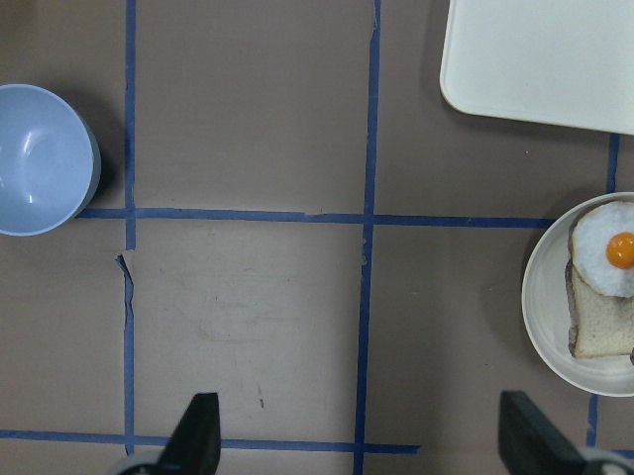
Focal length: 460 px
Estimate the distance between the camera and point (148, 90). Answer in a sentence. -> Point (148, 90) appears at a camera distance of 0.457 metres.
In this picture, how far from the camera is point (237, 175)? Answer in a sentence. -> The depth of point (237, 175) is 0.463 metres.
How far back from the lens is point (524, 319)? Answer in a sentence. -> The depth of point (524, 319) is 0.440 metres.
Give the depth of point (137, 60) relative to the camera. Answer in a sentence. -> The distance between the camera and point (137, 60) comes out to 0.456 metres.
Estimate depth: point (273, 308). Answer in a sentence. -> From the look of it, point (273, 308) is 0.471 metres from the camera.
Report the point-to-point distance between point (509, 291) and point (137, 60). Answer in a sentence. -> The straight-line distance between point (509, 291) and point (137, 60) is 0.440 metres.
